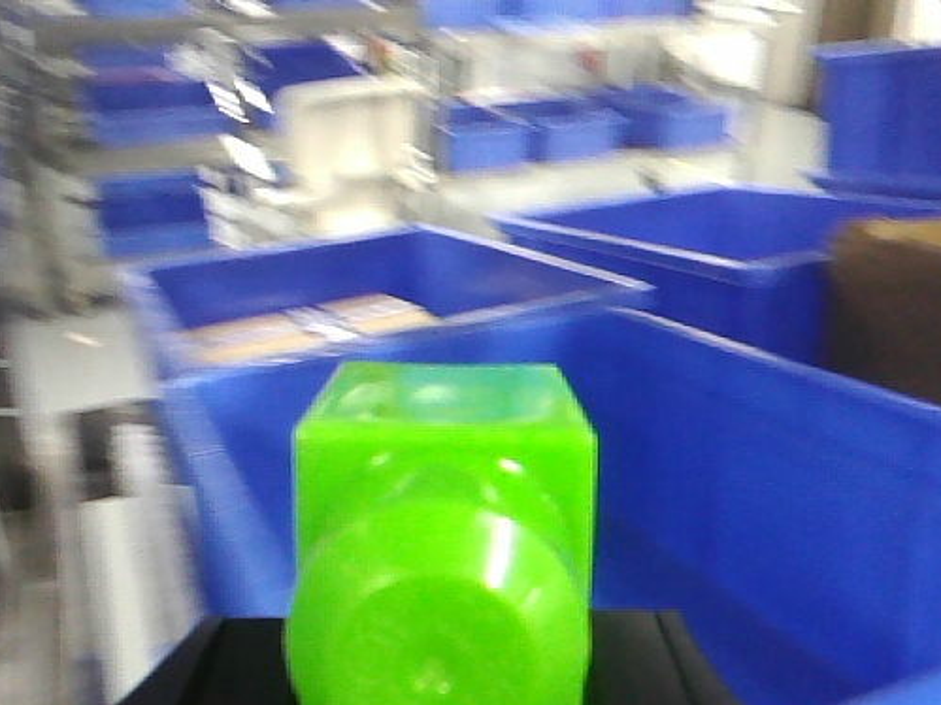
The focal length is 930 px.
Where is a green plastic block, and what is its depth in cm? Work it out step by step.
Pixel: (447, 481)
Endpoints: (289, 628), (587, 641)
Size in the image = sqrt((587 - 289)**2 + (641 - 628)**2) = 298 px
Real size ~ 3.0 cm
Depth = focal length * real size / size in the image = 930 * 3.0 / 298 = 9.4 cm
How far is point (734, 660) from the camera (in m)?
0.519
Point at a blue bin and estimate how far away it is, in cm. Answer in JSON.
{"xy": [743, 283], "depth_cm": 73.4}
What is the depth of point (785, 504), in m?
0.520
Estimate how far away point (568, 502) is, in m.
0.100
